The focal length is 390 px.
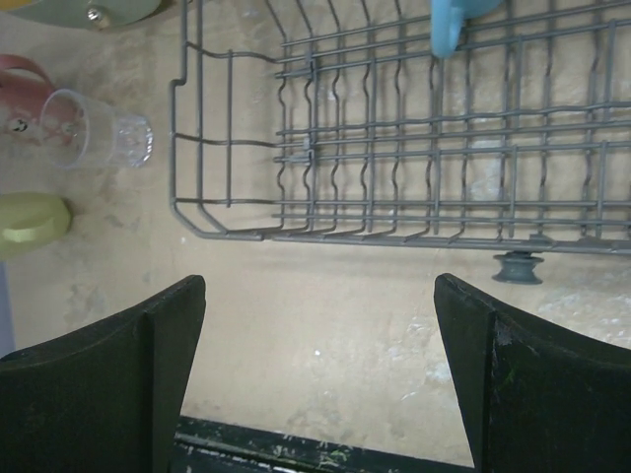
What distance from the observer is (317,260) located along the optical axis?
39.5 cm

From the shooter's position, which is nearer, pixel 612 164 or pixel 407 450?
pixel 612 164

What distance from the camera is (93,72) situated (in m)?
0.515

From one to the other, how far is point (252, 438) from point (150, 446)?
0.394 m

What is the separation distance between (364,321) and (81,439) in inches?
12.61

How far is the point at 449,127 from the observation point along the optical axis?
330 millimetres

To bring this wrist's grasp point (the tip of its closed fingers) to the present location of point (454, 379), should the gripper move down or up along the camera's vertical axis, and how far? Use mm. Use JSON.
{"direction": "down", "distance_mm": 31}

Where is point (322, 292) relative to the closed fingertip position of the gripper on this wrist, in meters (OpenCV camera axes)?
(0.002, 0.036, 0.246)

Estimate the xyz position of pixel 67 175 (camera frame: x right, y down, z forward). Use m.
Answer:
(-0.370, -0.096, 0.556)

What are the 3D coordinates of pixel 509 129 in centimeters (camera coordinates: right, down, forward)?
(15.1, -9.0, 31.0)

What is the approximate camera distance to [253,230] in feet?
1.389

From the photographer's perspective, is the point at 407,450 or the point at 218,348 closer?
the point at 407,450

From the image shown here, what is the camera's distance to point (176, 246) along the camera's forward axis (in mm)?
475

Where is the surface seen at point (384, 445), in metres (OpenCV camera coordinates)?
(0.062, 0.203, 0.382)

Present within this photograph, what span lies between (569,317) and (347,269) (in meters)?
0.192

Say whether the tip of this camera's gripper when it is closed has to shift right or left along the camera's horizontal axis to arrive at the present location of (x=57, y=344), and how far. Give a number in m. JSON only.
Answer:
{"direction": "left", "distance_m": 0.057}

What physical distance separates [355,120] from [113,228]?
36.5cm

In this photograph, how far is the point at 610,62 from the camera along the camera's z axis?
0.276m

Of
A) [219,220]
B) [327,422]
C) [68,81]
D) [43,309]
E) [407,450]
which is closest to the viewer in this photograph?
[407,450]

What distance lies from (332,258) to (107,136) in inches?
11.60

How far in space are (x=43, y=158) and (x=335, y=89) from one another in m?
0.480

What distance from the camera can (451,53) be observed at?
29.5 centimetres

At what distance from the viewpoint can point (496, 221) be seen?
0.316 metres

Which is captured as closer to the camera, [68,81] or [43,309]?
[68,81]

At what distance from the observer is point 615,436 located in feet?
0.200

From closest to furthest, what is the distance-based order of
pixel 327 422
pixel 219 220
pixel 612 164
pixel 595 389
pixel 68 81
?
pixel 595 389 < pixel 612 164 < pixel 327 422 < pixel 219 220 < pixel 68 81

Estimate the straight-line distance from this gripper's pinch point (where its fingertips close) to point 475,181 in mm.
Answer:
228
